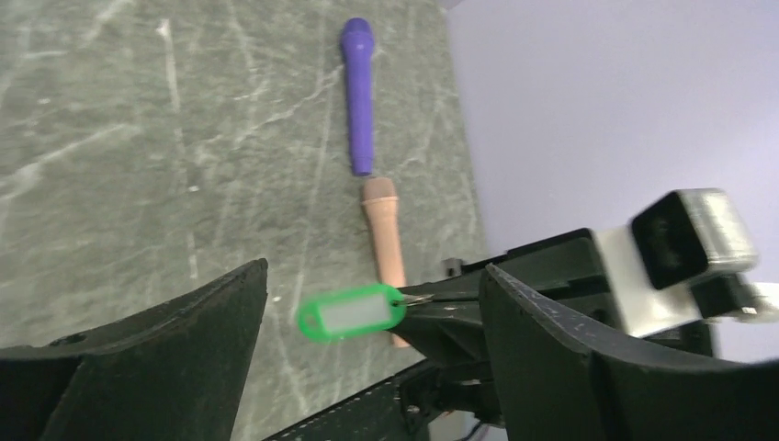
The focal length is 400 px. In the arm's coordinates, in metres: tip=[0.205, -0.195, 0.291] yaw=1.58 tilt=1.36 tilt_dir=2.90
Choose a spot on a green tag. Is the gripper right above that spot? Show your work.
Green tag: at (358, 311)
Spot straight below the gripper: (117, 319)
Offset right in the image ≈ 0.021 m
Offset up in the image ≈ -0.011 m (measured parallel to the ground, though from here the point appears above the landing spot)
Image right, in the arm's axes = (cos(yaw), sin(yaw)) = (cos(1.58), sin(1.58)) = (-0.009, 1.000)
Image up, in the arm's axes = (-sin(yaw), cos(yaw)) = (-1.000, -0.009)
Move = offset right * image right + offset up * image up = 0.021 * (-0.009, 1.000) + (-0.011) * (-1.000, -0.009) = (0.011, 0.021) m
New position = tip + move = (0.205, -0.195) + (0.011, 0.021) = (0.216, -0.174) m
Length of the move = sqrt(0.011^2 + 0.021^2) = 0.024 m
Lined up (within 0.02 m)? 0.024 >= 0.02, so no
